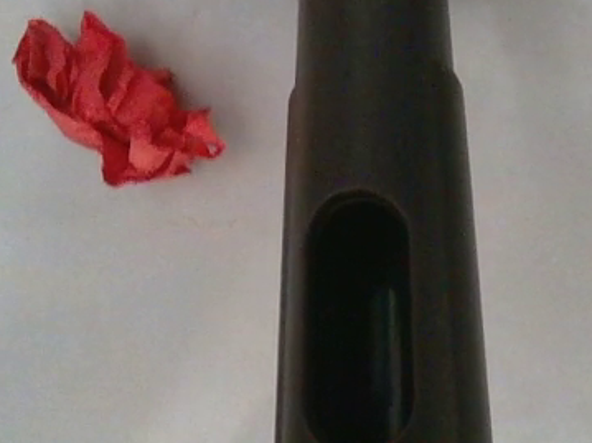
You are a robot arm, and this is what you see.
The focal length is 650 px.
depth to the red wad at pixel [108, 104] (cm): 19.6
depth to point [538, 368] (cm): 16.9
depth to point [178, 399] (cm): 23.2
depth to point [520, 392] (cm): 17.3
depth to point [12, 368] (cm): 27.1
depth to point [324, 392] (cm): 7.3
